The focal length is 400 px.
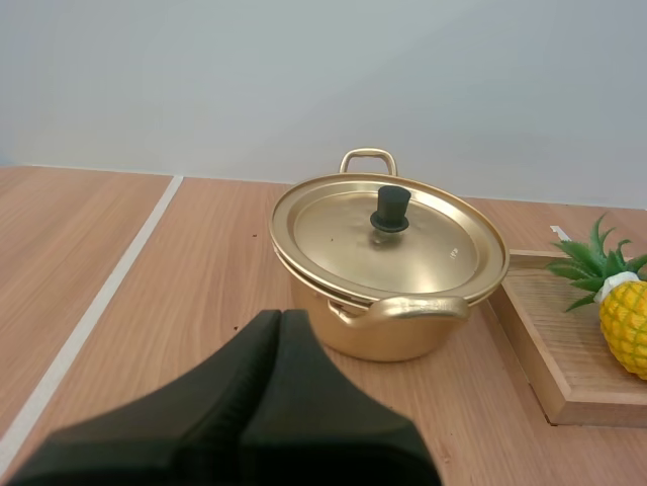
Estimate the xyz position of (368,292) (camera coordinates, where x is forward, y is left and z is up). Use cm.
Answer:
(22.7, -2.2, -2.9)

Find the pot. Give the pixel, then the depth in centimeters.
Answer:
(389, 265), 25.4 centimeters

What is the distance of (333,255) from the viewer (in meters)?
0.258

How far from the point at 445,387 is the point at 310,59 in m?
0.339

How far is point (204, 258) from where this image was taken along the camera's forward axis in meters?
0.355

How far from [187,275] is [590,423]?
31.4 cm

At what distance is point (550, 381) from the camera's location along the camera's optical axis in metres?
0.254

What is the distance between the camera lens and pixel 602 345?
30.0 centimetres

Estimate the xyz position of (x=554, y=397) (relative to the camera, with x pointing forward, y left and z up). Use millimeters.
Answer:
(250, -144, -100)

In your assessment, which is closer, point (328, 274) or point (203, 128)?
point (328, 274)

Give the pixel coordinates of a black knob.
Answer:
[391,208]

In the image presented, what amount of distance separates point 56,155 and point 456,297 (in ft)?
1.580

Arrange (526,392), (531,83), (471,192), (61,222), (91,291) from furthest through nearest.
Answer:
(471,192) → (531,83) → (61,222) → (91,291) → (526,392)

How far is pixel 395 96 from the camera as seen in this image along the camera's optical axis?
0.434m

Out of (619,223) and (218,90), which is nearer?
(218,90)

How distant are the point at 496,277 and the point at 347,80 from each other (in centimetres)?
27.6

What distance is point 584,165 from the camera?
0.484 metres

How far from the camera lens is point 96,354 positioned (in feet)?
0.845

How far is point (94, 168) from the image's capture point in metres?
0.470
